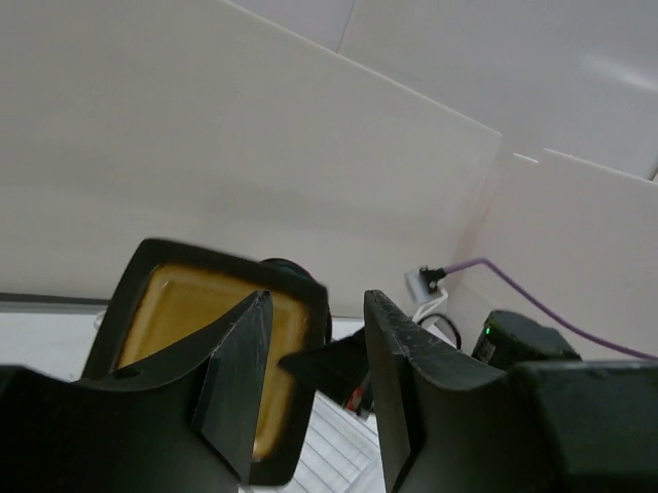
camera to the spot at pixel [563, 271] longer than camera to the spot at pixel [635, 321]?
Yes
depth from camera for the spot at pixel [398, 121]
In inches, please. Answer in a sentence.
From the viewpoint of this photo, the spot at pixel [398, 121] is 33.7 inches away.
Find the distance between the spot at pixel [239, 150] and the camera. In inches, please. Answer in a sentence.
The camera is separated from the spot at pixel [239, 150] by 28.9 inches.
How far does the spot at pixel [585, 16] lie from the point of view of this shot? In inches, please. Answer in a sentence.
The camera sees the spot at pixel [585, 16] at a depth of 37.5 inches.
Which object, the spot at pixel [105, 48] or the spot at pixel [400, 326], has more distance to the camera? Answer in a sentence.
Between the spot at pixel [105, 48] and the spot at pixel [400, 326], the one lying at greater depth is the spot at pixel [105, 48].
